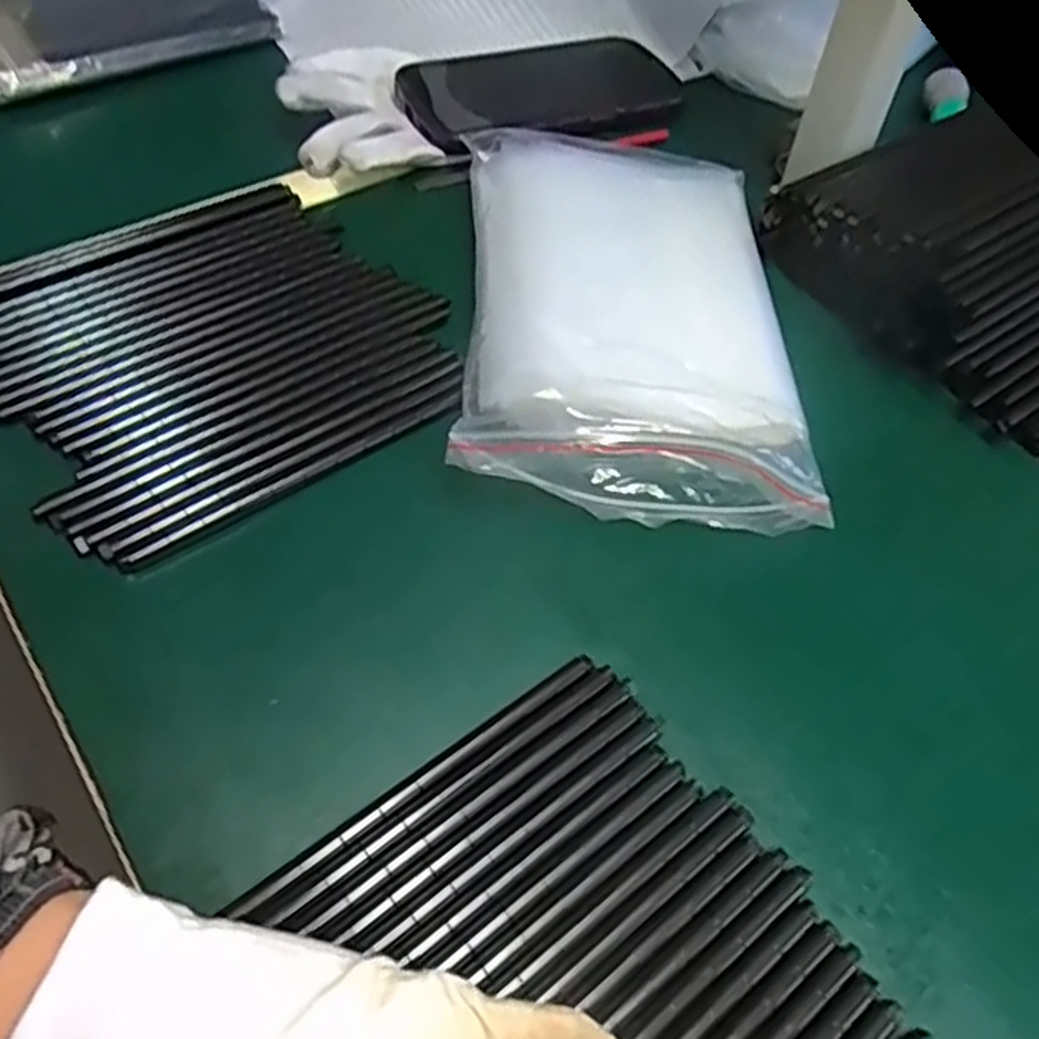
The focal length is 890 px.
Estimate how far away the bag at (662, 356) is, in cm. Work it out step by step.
Edge pixels: (642, 149), (642, 525)
Physical size ≈ 17.1 cm
Size in the image = 525 - 149 = 376 px
Depth = focal length * physical size / size in the image = 890 * 17.1 / 376 = 40.5 cm
